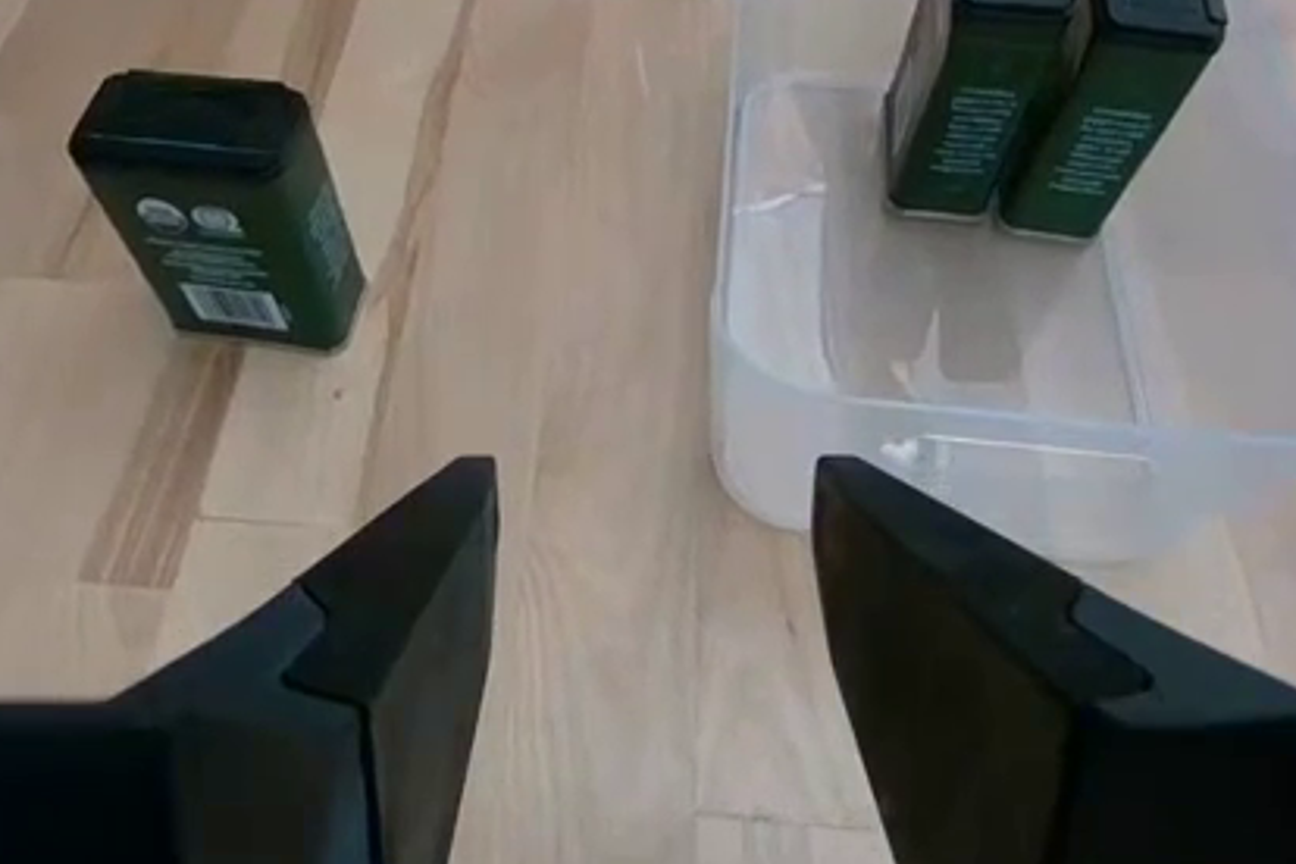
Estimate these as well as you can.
**Question:** How much is the width of the dark green tin at (195, 148)?
**Answer:** About 0.060 meters

**Question:** At what distance from the camera does the dark green tin at (195, 148) appear?
**Answer:** About 0.248 meters

